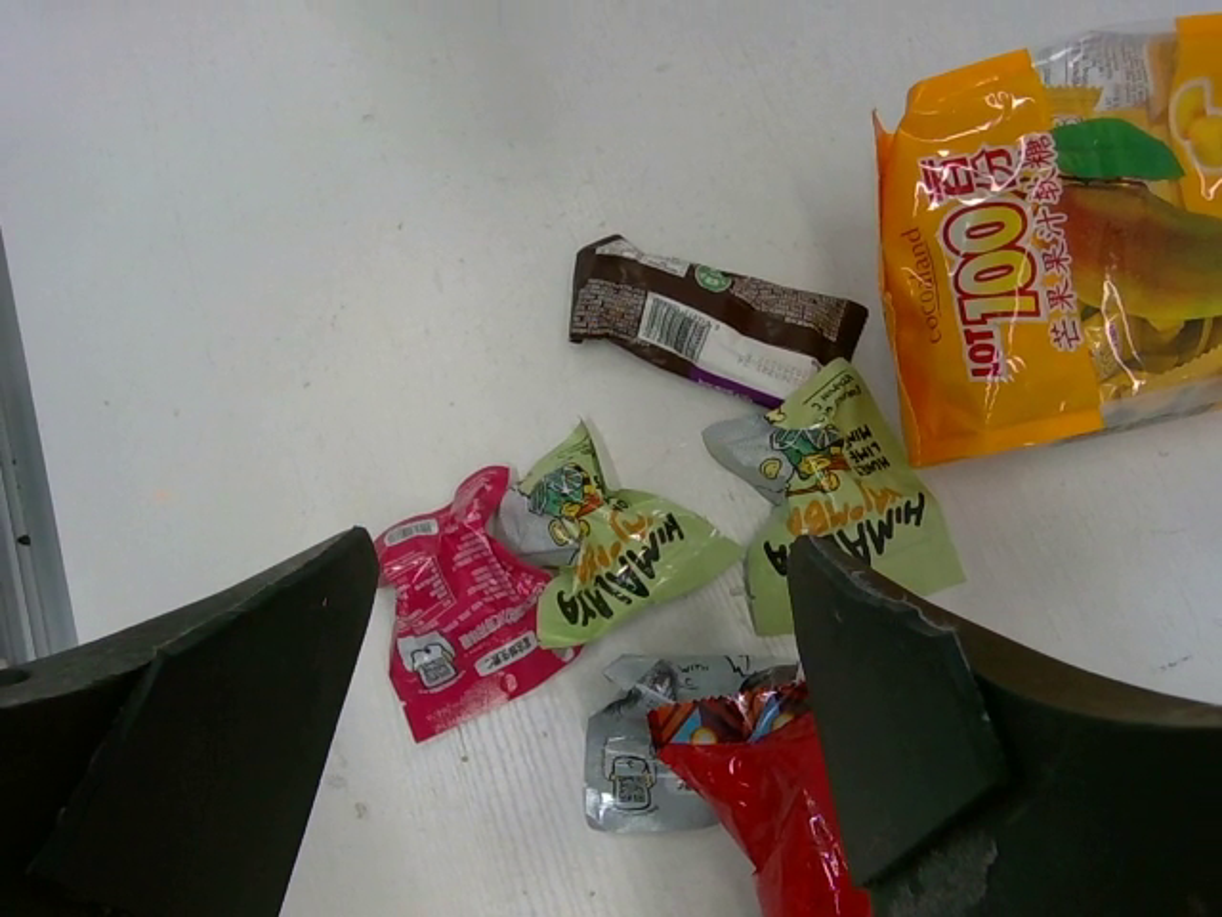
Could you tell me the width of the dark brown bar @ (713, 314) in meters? 0.049 metres.
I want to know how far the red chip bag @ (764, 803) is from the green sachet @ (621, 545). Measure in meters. 0.113 metres.
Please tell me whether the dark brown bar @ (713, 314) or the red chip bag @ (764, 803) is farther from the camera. The dark brown bar.
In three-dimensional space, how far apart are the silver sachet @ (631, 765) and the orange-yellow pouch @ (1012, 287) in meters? 0.223 metres.
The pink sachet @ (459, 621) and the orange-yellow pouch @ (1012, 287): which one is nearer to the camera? The orange-yellow pouch.
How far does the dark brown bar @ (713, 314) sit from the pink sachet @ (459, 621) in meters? 0.167 metres.
